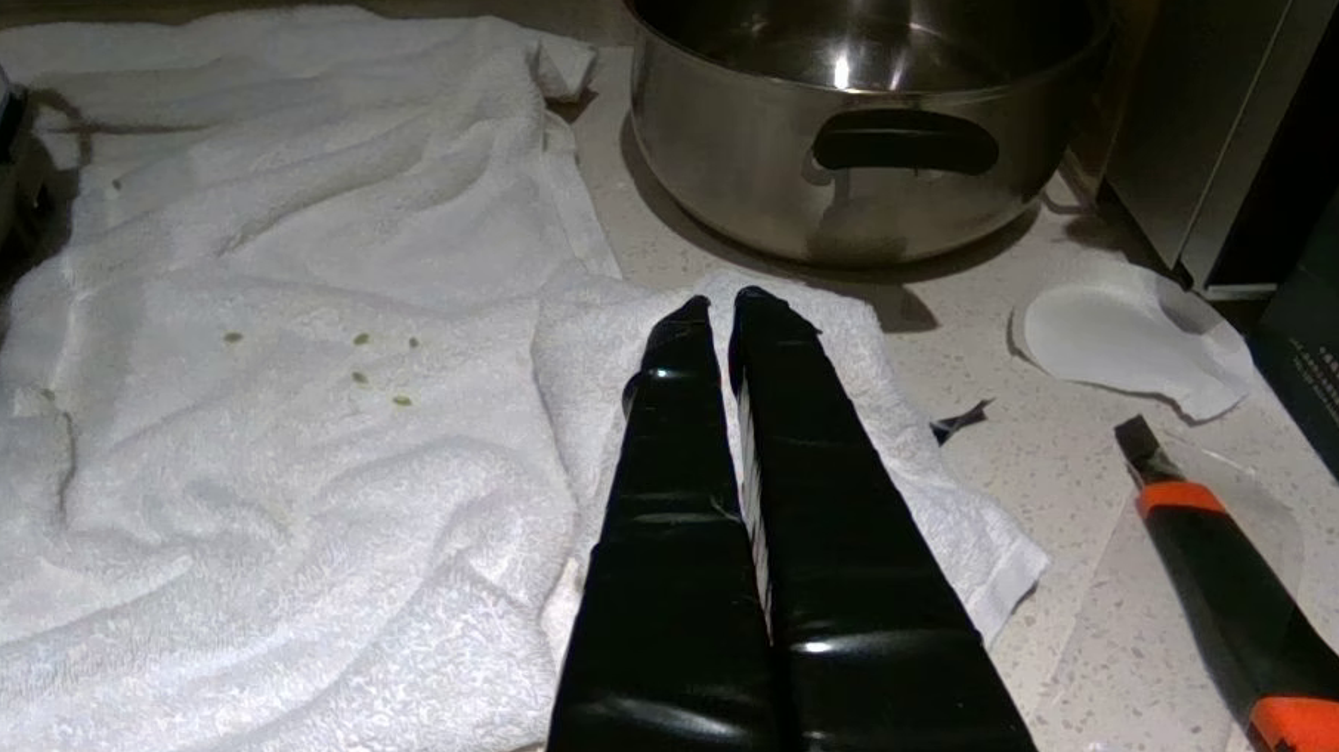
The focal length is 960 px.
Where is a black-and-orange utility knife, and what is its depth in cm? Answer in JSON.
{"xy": [1317, 721], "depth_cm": 31.3}
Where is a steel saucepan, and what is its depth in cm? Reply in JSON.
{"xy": [877, 37], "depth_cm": 60.0}
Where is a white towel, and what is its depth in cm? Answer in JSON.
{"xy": [207, 618], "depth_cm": 34.8}
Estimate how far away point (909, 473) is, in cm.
34.7
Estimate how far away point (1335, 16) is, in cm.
36.3
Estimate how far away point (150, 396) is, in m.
0.430
